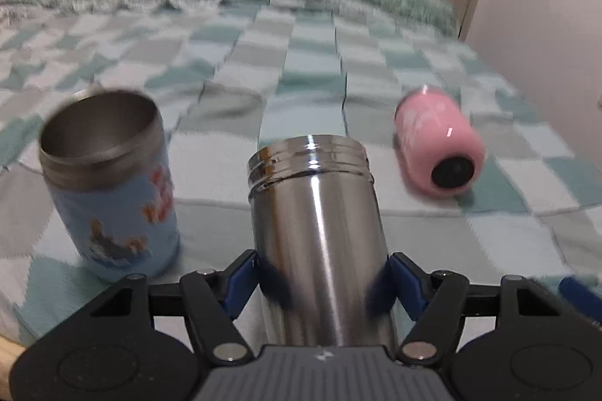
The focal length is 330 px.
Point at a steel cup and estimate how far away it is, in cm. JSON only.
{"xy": [316, 235], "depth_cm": 12.4}
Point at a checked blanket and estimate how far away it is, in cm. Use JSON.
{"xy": [522, 230], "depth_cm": 30.1}
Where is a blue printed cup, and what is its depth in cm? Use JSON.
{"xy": [110, 192], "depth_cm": 13.9}
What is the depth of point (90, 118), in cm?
16.7
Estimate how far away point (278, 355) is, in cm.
6.1
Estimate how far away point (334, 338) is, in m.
0.111
